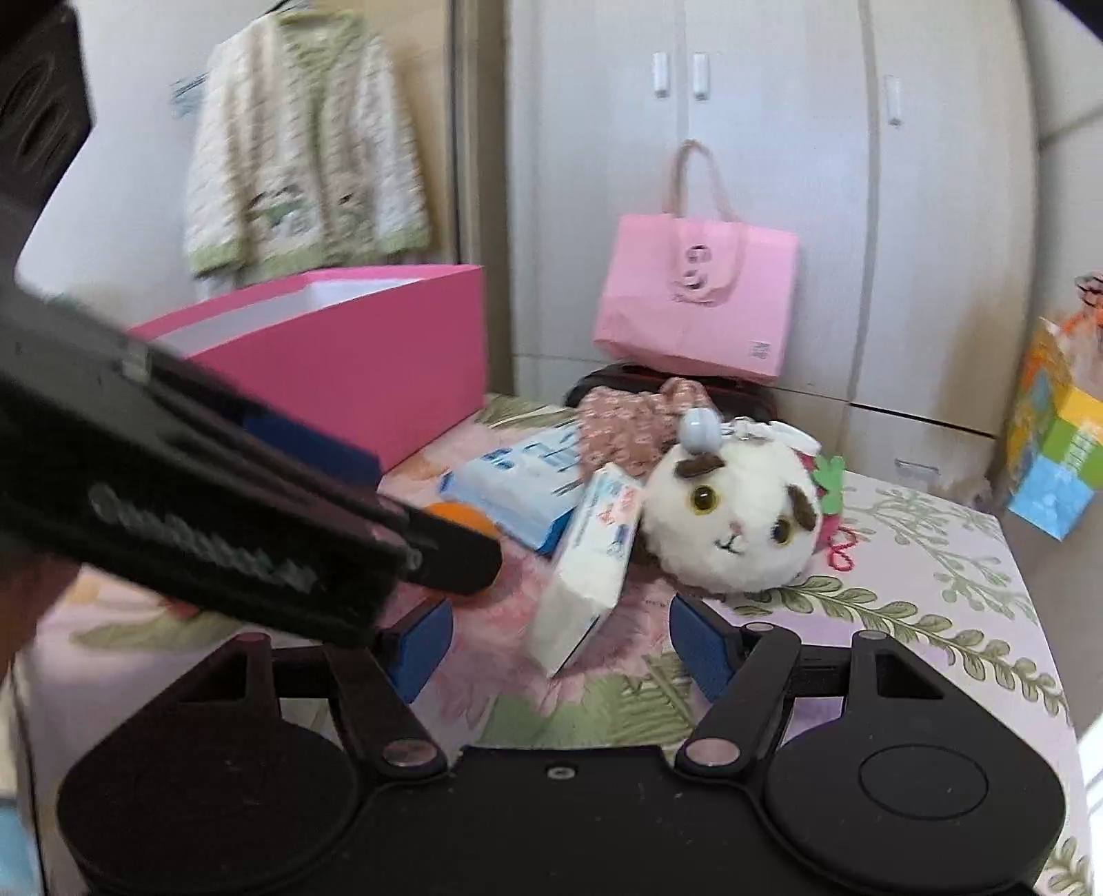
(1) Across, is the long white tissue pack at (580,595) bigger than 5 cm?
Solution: No
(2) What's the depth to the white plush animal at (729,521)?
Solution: Approx. 17.9 cm
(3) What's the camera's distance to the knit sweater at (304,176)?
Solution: Approx. 80.4 cm
